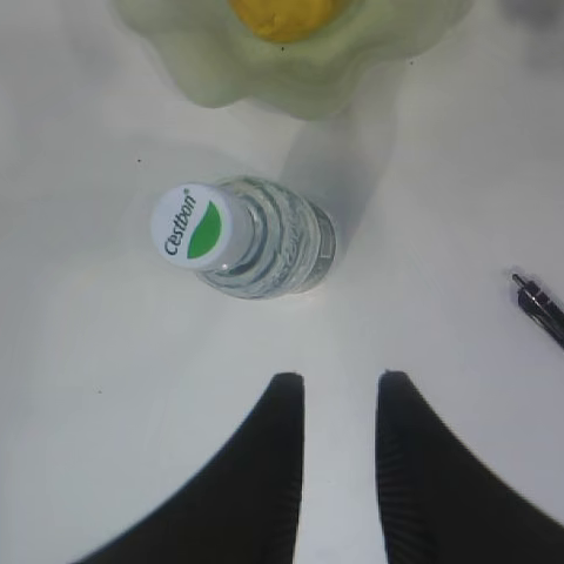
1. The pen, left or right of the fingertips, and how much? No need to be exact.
Right by 5 in
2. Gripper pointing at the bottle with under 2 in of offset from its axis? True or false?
True
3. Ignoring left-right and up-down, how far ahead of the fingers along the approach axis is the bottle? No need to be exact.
Roughly 4 in
